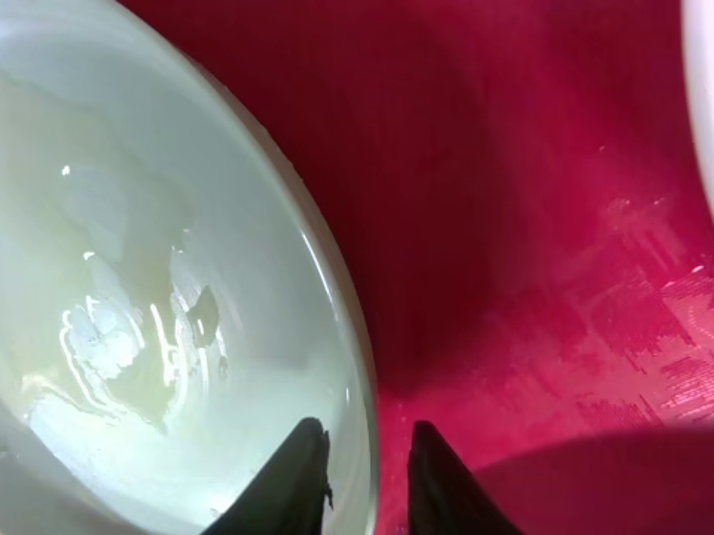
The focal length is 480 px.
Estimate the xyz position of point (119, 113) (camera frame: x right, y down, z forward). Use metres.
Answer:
(-0.051, -0.033, 0.104)

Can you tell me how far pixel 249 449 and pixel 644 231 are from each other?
0.102 meters

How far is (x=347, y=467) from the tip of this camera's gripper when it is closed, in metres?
0.019

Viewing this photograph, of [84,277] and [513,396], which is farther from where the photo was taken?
[84,277]

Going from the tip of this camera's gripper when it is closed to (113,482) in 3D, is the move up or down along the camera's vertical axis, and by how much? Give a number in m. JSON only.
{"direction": "down", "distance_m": 0.033}

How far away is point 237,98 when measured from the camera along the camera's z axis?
0.101 meters

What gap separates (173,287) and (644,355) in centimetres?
10.1

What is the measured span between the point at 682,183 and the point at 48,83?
129 mm

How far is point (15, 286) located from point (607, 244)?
0.152 m

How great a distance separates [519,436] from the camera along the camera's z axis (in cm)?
10.1

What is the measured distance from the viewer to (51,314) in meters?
0.137

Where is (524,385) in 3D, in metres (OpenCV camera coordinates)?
(0.034, 0.024, 0.097)

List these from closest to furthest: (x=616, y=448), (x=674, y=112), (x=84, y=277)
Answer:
(x=674, y=112) < (x=616, y=448) < (x=84, y=277)

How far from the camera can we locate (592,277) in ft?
0.282

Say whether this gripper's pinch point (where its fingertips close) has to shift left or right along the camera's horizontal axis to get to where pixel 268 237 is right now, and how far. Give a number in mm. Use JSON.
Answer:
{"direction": "left", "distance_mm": 20}

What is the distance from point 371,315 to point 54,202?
0.085 meters

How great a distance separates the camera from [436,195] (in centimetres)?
9.2

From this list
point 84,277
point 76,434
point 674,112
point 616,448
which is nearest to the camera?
point 674,112

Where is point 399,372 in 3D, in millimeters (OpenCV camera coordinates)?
(10, 23, 108)

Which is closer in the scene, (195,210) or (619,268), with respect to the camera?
(619,268)

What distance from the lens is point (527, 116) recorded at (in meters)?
0.082

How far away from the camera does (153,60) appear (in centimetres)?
9.7

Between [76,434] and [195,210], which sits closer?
[195,210]

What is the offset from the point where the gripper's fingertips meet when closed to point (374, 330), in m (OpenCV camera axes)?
(0.003, -0.020, 0.012)

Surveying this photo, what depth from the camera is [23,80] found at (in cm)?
11.1

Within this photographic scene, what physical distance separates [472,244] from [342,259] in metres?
0.027

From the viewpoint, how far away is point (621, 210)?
0.080 metres
